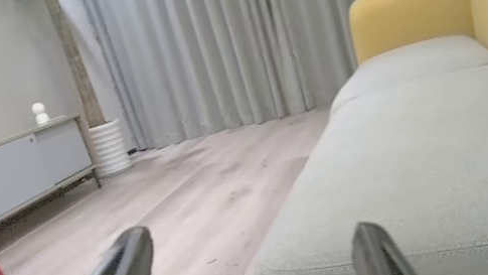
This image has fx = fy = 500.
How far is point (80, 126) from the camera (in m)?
3.083
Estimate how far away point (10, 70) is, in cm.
309.4
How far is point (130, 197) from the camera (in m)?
2.682
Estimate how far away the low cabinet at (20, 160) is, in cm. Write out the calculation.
Real size ≈ 35.4 cm
Edges: (11, 137), (37, 202)
Size in pixels = sqrt((37 - 11)^2 + (202 - 137)^2) = 70 px
Depth = focal length * real size / size in pixels = 500 * 35.4 / 70 = 252.9 cm
